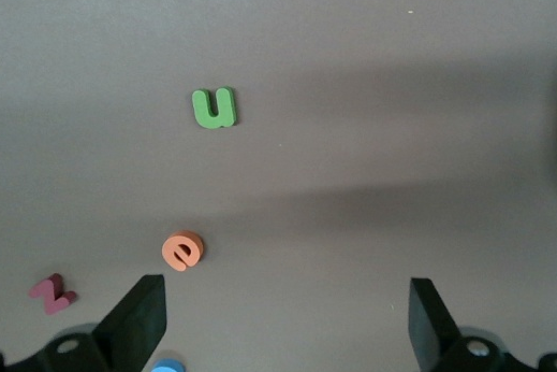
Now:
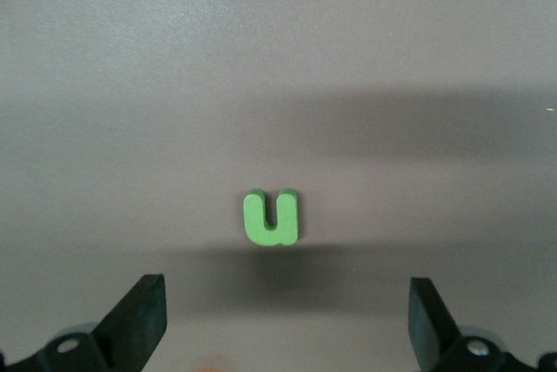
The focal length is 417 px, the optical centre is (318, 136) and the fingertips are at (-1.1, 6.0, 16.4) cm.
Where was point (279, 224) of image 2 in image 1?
[219, 112]
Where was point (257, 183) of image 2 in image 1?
[201, 84]
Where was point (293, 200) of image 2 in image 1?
[228, 92]
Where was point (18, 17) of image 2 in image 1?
out of view
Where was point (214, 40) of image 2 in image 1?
out of view
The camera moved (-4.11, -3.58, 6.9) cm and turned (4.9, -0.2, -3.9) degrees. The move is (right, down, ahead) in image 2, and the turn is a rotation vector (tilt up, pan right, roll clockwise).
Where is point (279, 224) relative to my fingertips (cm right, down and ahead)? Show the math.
Same point in image 1: (219, 112)
Lens distortion: small
Without the rotation = (219, 112) rotated by (-4.9, 0.2, 3.9) degrees = (221, 141)
Shift in y = 141 - 224 = -83 px
Pixels from centre = 141 - 136 = 5 px
Depth = (focal length * move down - pixels from centre * move ahead) / shift = (417 * (-3.58) - 5 * 6.9) / (-83) = (-1492.86 - 34.5) / (-83) = -1527.36 / (-83) = 18.4 cm
Right of the camera = (x - centre x) * depth / focal length = (279 - 318) * 18.4 / 417 = -1.7 cm
Down from the camera = (y - centre y) * depth / focal length = (224 - 136) * 18.4 / 417 = 3.9 cm
Offset = (right, down, depth) - fingertips = (-1.7, 3.9, 18.4) - (-1.1, 6.0, 16.4) = (-0.6, -2.1, 2.0) cm
Between the fingers? no
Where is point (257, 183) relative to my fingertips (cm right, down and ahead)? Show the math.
Same point in image 1: (201, 84)
Lens distortion: small
Without the rotation = (201, 84) rotated by (-4.9, 0.2, 3.9) degrees = (206, 112)
Shift in y = 112 - 183 = -71 px
Pixels from centre = 112 - 136 = -24 px
Depth = (focal length * move down - pixels from centre * move ahead) / shift = (417 * (-3.58) - (-24) * 6.9) / (-71) = (-1492.86 - (-165.6)) / (-71) = -1327.26 / (-71) = 18.7 cm
Right of the camera = (x - centre x) * depth / focal length = (257 - 318) * 18.7 / 417 = -2.7 cm
Down from the camera = (y - centre y) * depth / focal length = (183 - 136) * 18.7 / 417 = 2.1 cm
Offset = (right, down, depth) - fingertips = (-2.7, 2.1, 18.7) - (-1.1, 6.0, 16.4) = (-1.6, -3.9, 2.3) cm
Between the fingers? no
